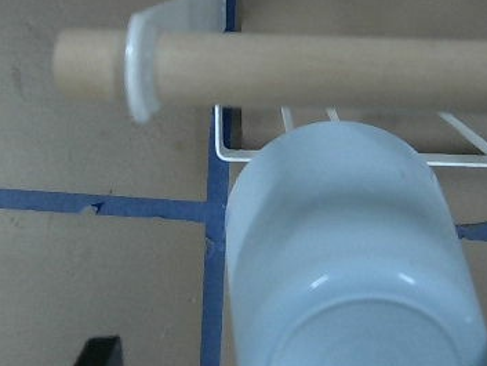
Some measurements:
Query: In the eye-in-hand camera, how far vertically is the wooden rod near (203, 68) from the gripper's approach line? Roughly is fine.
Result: Up 3 inches.
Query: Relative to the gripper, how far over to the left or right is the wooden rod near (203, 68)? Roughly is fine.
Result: Left 1 inch.
